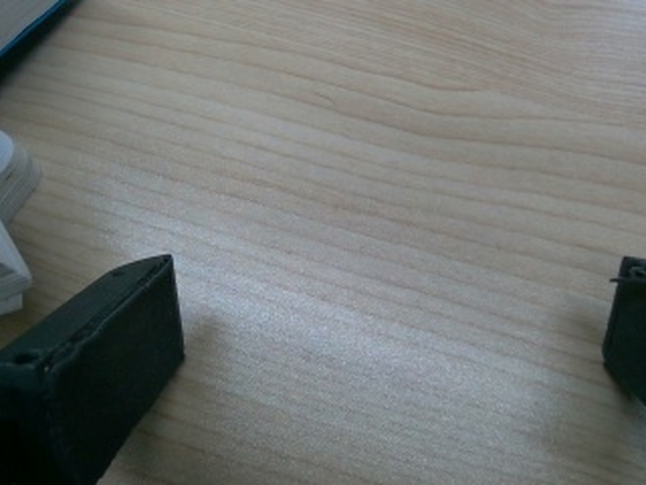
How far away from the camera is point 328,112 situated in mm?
127

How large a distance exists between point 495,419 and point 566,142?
0.078 metres

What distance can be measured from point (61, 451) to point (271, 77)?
11.0 centimetres

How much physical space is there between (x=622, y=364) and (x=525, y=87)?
85mm

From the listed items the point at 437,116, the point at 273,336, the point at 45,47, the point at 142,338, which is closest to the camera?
the point at 142,338

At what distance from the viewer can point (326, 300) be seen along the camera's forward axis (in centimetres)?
10.2

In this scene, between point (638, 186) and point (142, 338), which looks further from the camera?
point (638, 186)

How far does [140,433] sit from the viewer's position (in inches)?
3.63

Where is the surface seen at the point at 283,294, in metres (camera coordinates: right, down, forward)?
(-0.009, 0.012, 0.103)

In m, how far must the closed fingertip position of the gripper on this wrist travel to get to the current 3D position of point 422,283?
0.012

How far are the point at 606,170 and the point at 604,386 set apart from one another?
0.189 feet

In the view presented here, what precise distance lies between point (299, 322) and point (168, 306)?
3.0 centimetres

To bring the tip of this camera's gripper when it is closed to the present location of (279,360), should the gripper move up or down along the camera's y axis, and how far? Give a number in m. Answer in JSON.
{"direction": "down", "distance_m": 0.019}

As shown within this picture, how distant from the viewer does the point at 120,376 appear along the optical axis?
6.9 centimetres

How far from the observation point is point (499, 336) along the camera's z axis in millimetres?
96

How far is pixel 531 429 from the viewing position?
0.087 metres

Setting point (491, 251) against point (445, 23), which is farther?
point (445, 23)

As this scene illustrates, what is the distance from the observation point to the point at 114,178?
12.1 cm

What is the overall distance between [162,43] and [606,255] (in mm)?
145

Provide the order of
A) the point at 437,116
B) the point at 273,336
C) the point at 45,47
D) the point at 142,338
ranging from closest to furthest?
the point at 142,338, the point at 273,336, the point at 437,116, the point at 45,47

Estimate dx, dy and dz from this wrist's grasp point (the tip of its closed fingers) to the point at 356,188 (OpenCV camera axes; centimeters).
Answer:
(-0.8, -2.0, 0.3)

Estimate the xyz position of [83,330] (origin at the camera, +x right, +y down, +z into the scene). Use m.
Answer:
(-0.033, 0.012, 0.063)

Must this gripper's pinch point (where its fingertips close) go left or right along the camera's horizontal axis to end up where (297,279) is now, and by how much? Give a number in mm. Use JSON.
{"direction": "left", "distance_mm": 22}

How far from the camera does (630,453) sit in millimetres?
84

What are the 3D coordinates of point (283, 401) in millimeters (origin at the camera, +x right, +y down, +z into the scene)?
(-8, 33, 93)

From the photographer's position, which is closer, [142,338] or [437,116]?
[142,338]

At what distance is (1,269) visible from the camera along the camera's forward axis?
2.80 inches
